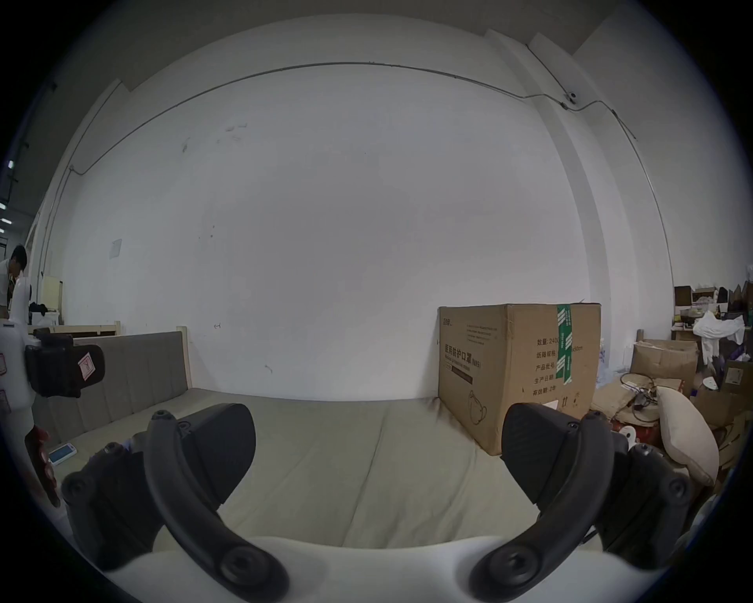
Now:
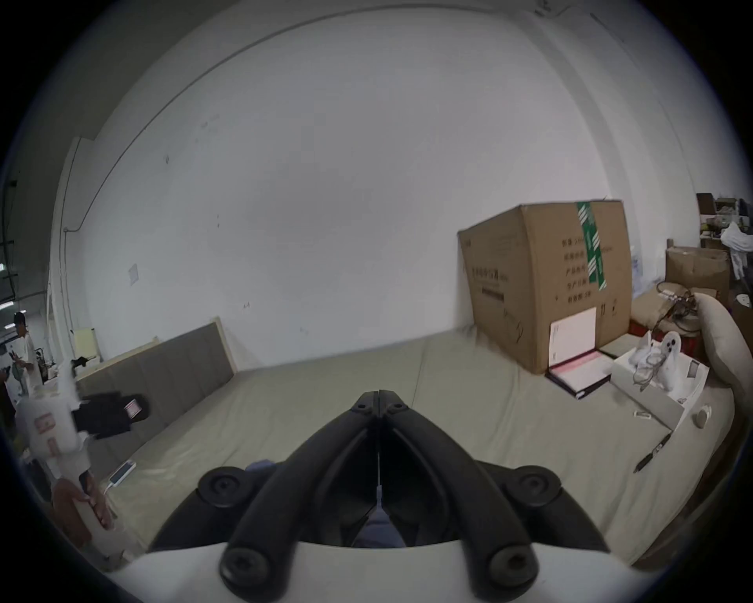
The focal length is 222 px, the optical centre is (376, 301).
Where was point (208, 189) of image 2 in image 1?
[214, 195]
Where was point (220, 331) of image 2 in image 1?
[184, 342]
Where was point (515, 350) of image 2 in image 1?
[475, 431]
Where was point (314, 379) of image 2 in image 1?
[270, 420]
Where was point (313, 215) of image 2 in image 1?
[306, 258]
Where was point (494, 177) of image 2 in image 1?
[485, 261]
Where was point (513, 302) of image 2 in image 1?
[480, 387]
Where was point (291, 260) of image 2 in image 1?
[273, 295]
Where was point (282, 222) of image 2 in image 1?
[275, 254]
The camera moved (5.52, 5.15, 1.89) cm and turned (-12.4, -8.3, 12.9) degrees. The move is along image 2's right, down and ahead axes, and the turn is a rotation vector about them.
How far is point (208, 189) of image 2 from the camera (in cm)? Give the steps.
Match in image 1: (214, 195)
Lens distortion: too large to triangulate
Depth by eye ≈ 109.0 cm
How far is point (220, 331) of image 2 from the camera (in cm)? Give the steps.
Match in image 1: (184, 342)
Lens distortion: too large to triangulate
Depth by eye ≈ 120.4 cm
